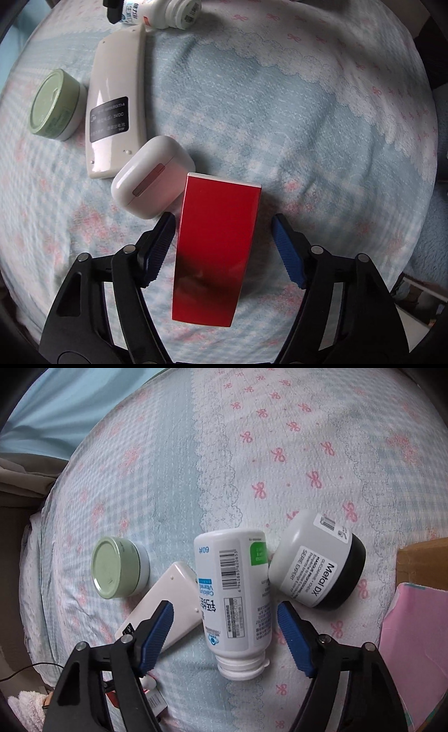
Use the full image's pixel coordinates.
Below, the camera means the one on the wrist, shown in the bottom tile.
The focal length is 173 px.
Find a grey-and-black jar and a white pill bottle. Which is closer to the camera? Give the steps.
Grey-and-black jar: at (318, 564), depth ≈ 7.5 cm
White pill bottle: at (234, 600), depth ≈ 9.6 cm
Depths: 7.5 < 9.6
Closer to the camera: grey-and-black jar
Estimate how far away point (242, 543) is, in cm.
9.6
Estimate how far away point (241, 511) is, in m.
0.140
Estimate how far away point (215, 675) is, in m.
0.147
